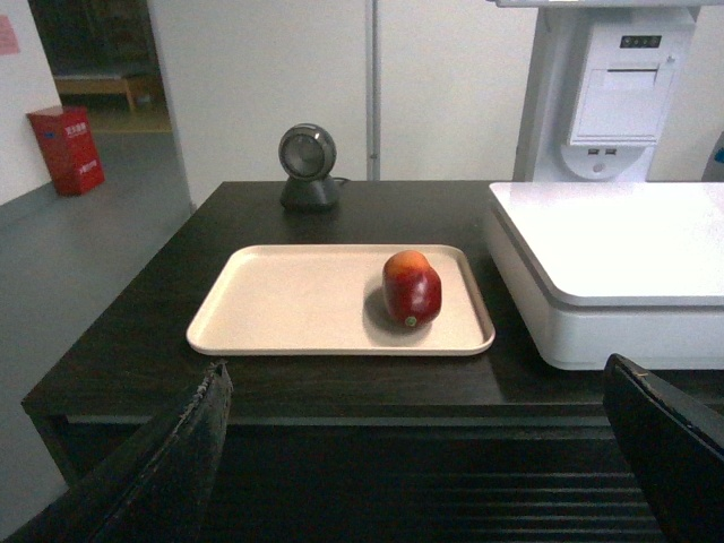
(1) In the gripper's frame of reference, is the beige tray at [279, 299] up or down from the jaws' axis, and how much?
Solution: Move the gripper 21.0 cm down.
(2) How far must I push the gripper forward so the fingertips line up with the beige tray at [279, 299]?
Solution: Estimated 36.0 cm.
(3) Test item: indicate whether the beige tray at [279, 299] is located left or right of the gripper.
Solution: Left, that's it.
